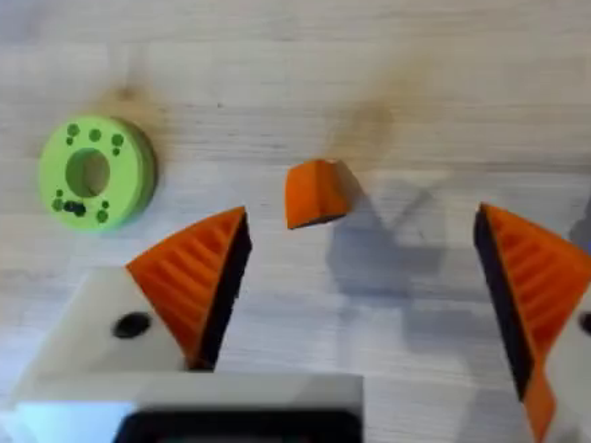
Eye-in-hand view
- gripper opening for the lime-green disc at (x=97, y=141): 9.2 centimeters
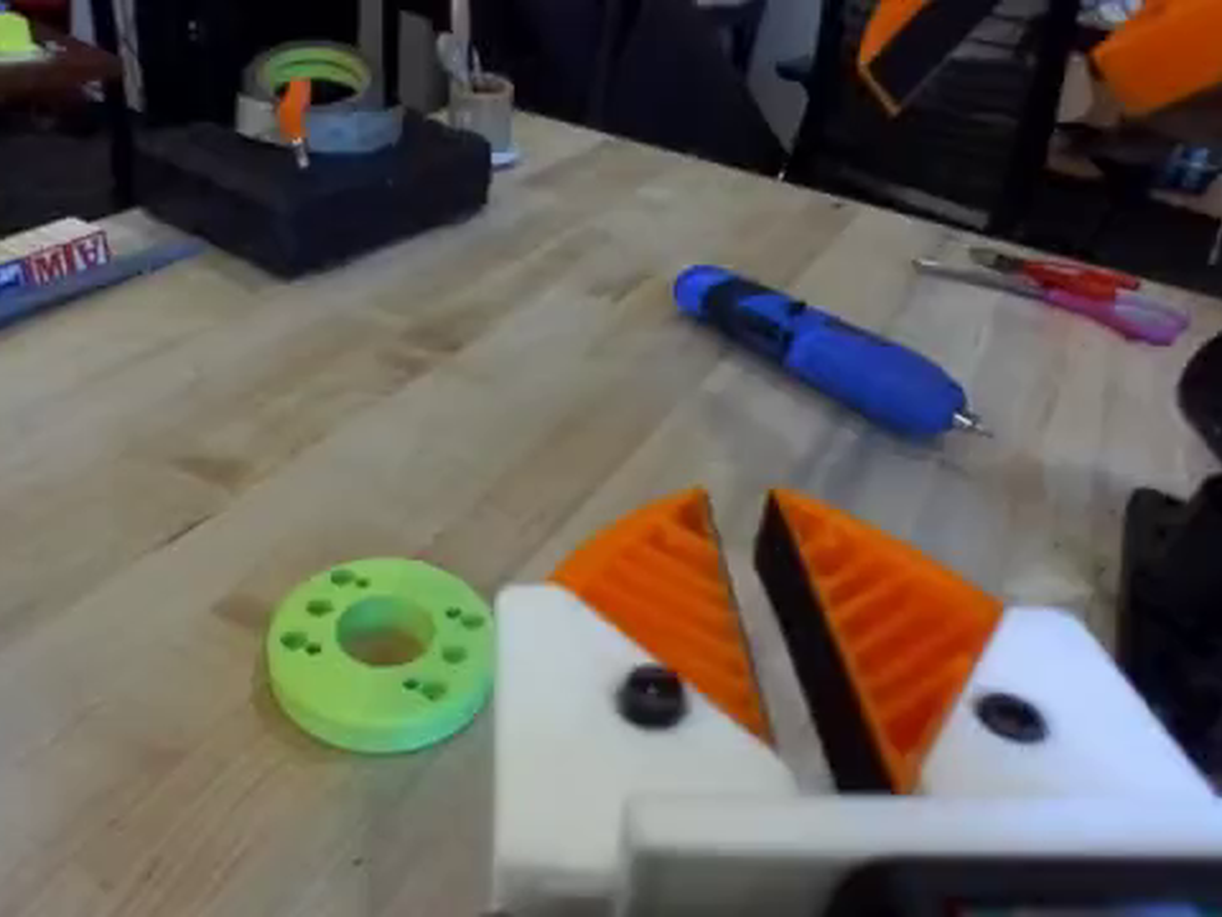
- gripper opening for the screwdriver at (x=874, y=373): 4.4 centimeters
